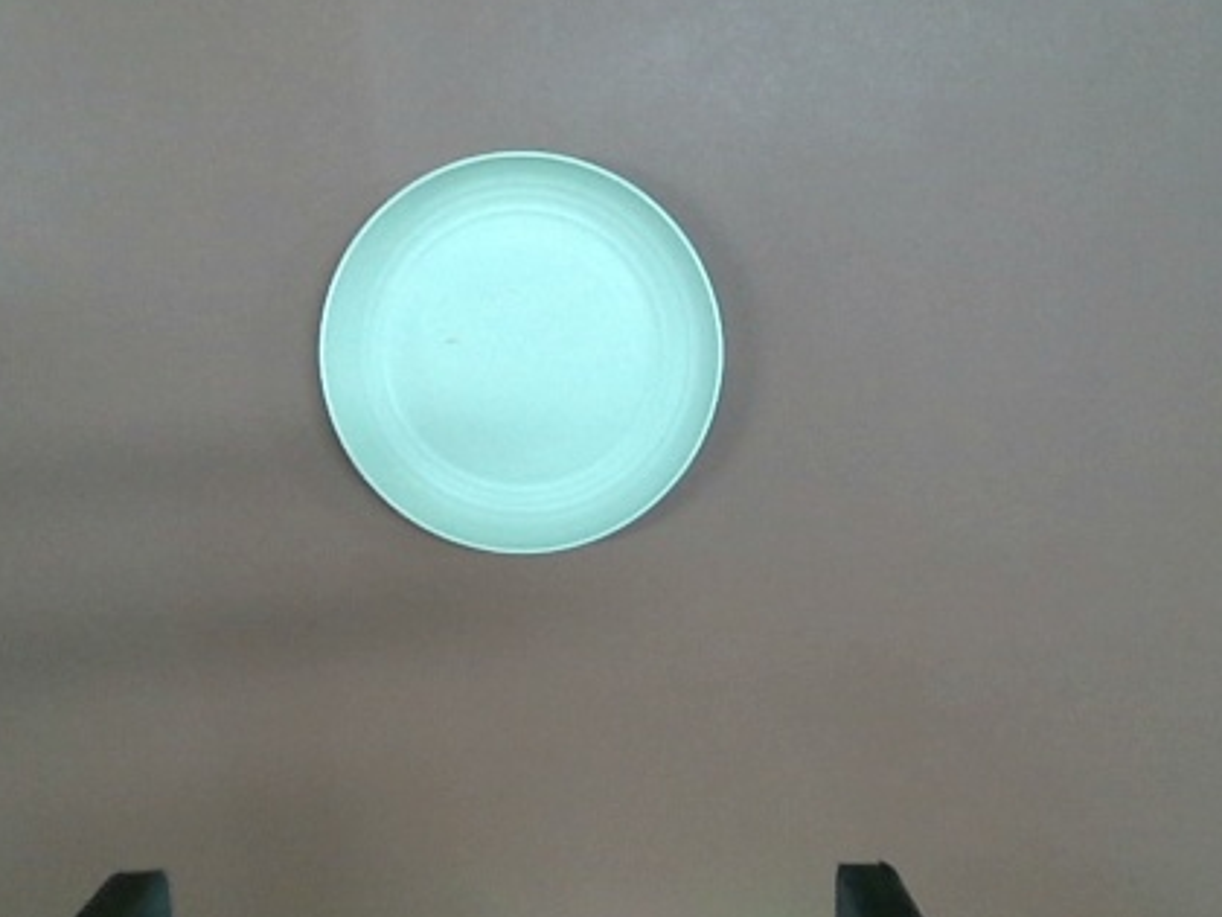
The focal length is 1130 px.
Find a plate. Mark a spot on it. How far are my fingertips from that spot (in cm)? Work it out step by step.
Where the fingertips would meet: pixel (505, 886), depth: about 16.4 cm
Plate: pixel (519, 324), depth: about 64.4 cm
Ahead = object depth - fingertip depth = 64.4 - 16.4 = 48.0 cm
Right of the fingertips: about -2.4 cm
Down from the fingertips: about -14.6 cm
Distance = sqrt(ahead^2 + right^2 + down^2) = sqrt(48.0^2 + (-2.4)^2 + (-14.6)^2) = 50.2 cm
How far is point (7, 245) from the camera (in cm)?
63.3
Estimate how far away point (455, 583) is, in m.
0.681
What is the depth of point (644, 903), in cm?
73.3
